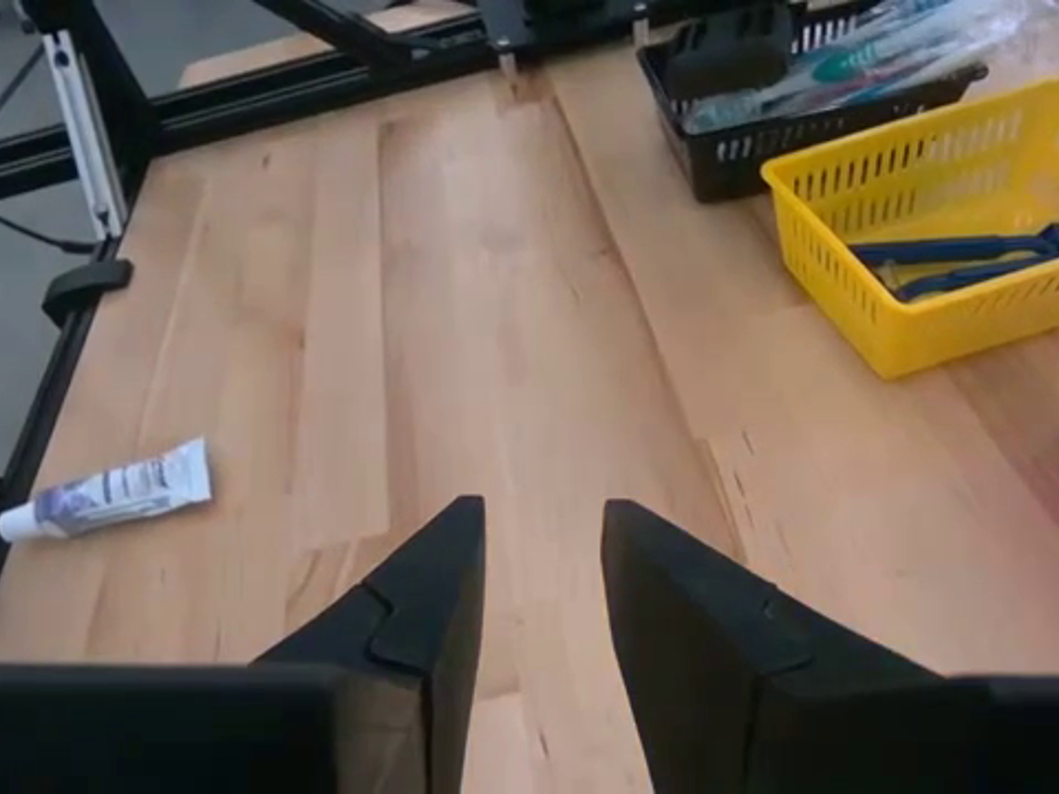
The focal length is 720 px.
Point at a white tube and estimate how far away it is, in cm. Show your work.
Location: (153, 486)
Endpoints: (3, 537), (205, 468)
Apparent size = sqrt((205 - 3)**2 + (537 - 468)**2) = 213 px
Real size ~ 9.9 cm
Depth = focal length * real size / apparent size = 720 * 9.9 / 213 = 33.5 cm
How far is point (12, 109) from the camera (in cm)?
326.8
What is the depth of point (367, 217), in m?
0.476
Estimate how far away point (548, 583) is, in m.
0.284
